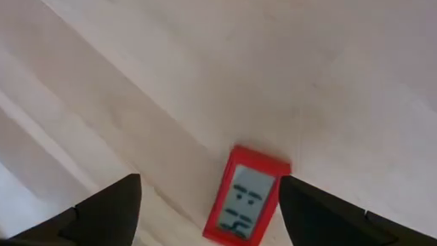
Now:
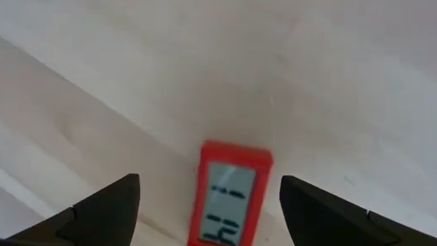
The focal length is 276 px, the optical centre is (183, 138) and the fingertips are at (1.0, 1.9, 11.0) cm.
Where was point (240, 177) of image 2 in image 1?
[260, 181]
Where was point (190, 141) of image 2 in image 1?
[221, 142]
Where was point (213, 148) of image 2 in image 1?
[241, 152]
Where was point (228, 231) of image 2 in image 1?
[242, 225]
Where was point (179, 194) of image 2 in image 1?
[204, 186]
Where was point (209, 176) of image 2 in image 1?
[233, 176]
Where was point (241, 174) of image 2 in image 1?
[262, 179]
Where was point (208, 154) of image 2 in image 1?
[236, 157]
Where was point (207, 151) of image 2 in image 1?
[234, 154]
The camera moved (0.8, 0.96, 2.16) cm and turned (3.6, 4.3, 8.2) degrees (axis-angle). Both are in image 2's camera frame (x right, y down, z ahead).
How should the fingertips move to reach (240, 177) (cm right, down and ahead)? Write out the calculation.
Same point in image 1: (260, 181)
Lens distortion: small
With the camera's turn undone = (260, 181) rotated by (-3.6, -4.3, -8.2) degrees = (245, 188)
Disparity in y = 188 − 177 = 11 px
Pixels from centre = 188 − 138 = 50 px
Depth = (focal length × move down − pixels from centre × move ahead) ÷ disparity = (276 × 0.96 − 50 × 2.16) ÷ 11 = (264.96 − 108) ÷ 11 = 156.96 ÷ 11 = 14.3 cm
Right of the camera = (x − centre x) × depth ÷ focal length = (240 − 183) × 14.3 ÷ 276 = 3.0 cm
Down from the camera = (y − centre y) × depth ÷ focal length = (177 − 138) × 14.3 ÷ 276 = 2.0 cm
Offset = (right, down, depth) − fingertips = (3.0, 2.0, 14.3) − (1.0, 1.9, 11.0) = (2.0, 0.1, 3.3) cm
Between the fingers? no
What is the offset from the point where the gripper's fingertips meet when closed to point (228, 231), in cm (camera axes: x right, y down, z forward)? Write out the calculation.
Same point in image 1: (242, 225)
Lens distortion: small
With the camera's turn undone = (242, 225) rotated by (-3.6, -4.3, -8.2) degrees = (235, 235)
Disparity in x = 235 − 228 = 7 px, too small to triangulate
Estimated depth ≈ 14.6 cm
Right of the camera = (x − centre x) × depth ÷ focal length = (228 − 183) × 14.6 ÷ 276 = 2.4 cm
Down from the camera = (y − centre y) × depth ÷ focal length = (231 − 138) × 14.6 ÷ 276 = 4.9 cm
Offset = (right, down, depth) − fingertips = (2.4, 4.9, 14.6) − (1.0, 1.9, 11.0) = (1.4, 3.0, 3.6) cm
Between the fingers? no
